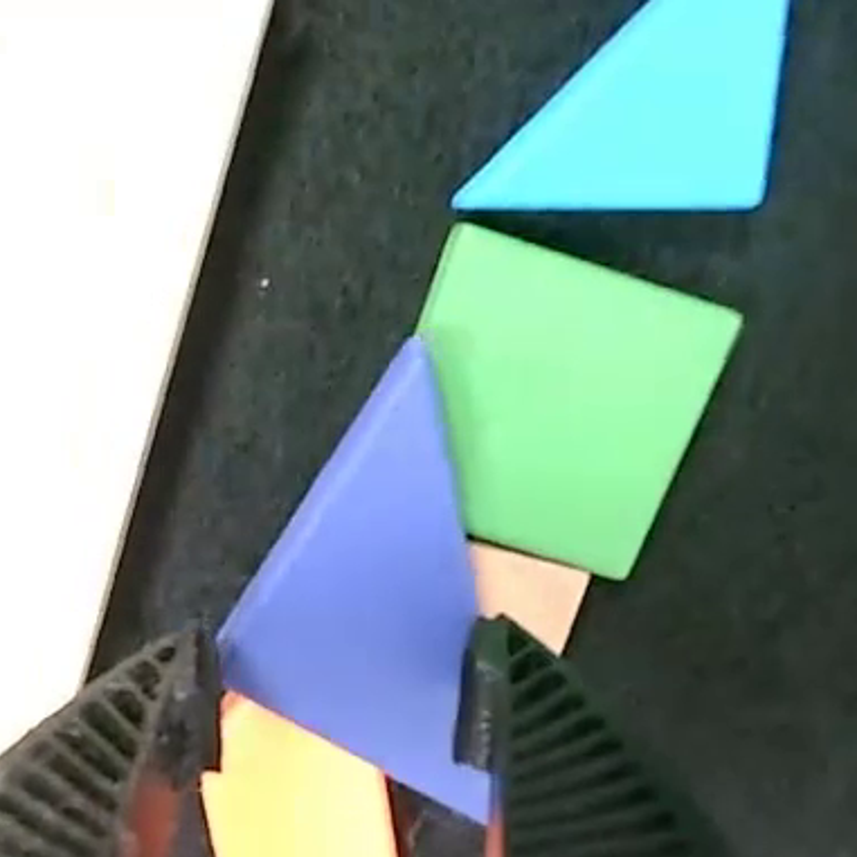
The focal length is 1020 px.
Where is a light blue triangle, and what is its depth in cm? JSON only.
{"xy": [655, 115], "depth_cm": 11.5}
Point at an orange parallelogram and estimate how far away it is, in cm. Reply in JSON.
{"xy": [295, 844], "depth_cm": 14.0}
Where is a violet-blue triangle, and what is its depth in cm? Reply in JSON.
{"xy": [352, 585], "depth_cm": 12.6}
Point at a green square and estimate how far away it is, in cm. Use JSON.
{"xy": [576, 394], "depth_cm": 12.7}
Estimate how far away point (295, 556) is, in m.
0.12
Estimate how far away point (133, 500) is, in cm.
13.7
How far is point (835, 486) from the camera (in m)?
0.14
